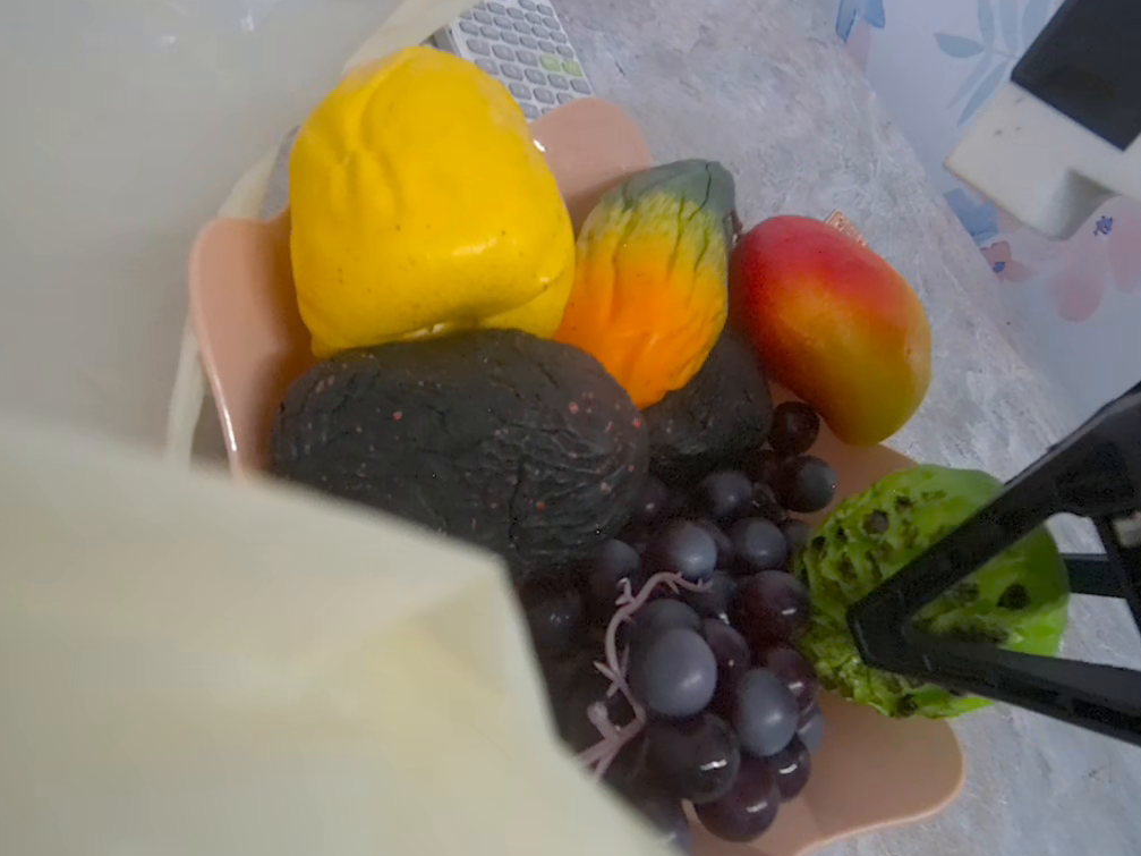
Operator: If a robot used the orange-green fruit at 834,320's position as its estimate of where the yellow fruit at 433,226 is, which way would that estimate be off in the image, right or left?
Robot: right
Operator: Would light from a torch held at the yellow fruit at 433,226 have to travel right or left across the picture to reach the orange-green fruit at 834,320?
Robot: right
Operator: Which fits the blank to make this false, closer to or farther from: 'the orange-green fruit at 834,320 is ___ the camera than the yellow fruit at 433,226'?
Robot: closer to
